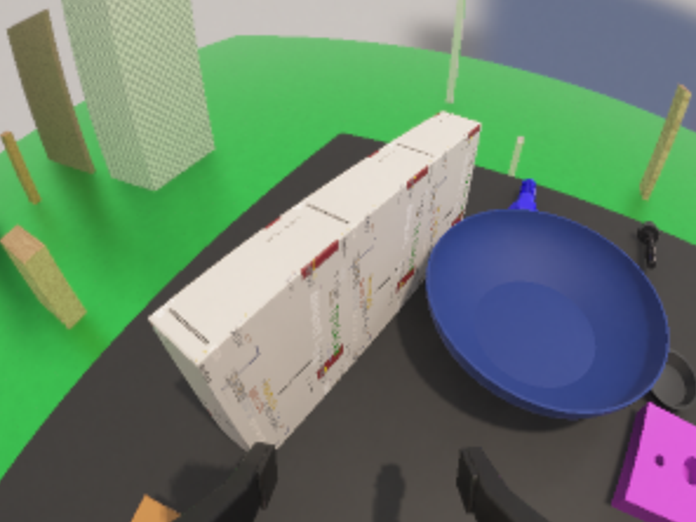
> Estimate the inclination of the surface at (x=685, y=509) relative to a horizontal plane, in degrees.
1
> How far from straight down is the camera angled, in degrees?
47
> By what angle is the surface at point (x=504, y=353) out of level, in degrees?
2
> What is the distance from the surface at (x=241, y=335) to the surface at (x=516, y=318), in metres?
0.20
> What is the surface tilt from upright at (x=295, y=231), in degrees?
90
